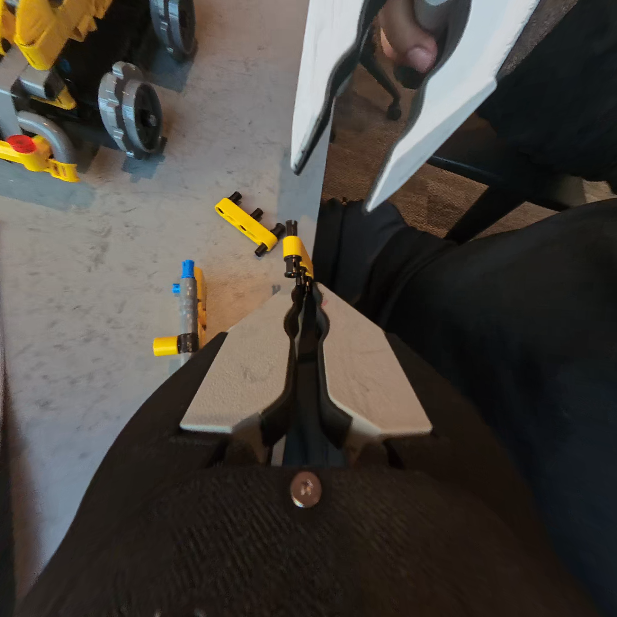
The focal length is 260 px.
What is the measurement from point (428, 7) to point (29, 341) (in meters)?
0.245

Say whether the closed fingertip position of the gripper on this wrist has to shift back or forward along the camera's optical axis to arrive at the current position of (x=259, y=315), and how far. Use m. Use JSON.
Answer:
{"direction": "back", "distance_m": 0.048}

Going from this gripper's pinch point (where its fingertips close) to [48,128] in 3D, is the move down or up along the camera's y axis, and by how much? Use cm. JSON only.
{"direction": "up", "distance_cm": 6.2}

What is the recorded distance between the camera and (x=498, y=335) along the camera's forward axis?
0.156 metres

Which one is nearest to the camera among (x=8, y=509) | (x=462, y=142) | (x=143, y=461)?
(x=143, y=461)

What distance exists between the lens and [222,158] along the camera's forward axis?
6.44 inches

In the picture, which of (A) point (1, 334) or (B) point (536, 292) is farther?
(B) point (536, 292)

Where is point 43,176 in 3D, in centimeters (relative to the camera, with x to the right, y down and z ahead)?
(-13.6, -6.8, 13.3)

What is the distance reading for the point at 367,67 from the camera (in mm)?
1075

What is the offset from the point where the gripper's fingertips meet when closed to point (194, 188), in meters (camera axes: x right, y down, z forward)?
(-0.067, -0.056, 0.001)

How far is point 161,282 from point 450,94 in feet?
0.502

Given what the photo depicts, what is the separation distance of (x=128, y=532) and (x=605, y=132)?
1.241ft

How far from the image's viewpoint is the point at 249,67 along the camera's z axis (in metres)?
0.188

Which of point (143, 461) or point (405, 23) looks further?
point (405, 23)

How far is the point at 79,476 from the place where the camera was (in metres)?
0.108

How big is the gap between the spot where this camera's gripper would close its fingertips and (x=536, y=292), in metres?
0.139

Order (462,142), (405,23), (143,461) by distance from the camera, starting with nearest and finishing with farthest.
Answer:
(143,461), (405,23), (462,142)

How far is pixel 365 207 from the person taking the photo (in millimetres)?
123

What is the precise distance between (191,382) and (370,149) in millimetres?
1308

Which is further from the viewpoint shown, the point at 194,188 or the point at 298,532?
the point at 194,188

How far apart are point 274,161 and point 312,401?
0.156m

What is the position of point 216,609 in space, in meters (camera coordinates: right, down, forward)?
(-0.013, 0.043, 0.037)

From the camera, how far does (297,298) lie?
0.117 meters

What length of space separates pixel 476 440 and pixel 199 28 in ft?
0.940

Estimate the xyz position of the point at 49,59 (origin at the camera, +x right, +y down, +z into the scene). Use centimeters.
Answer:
(-10.6, -10.2, 10.6)

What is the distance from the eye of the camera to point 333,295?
0.118m

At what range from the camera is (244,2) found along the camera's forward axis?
0.665ft
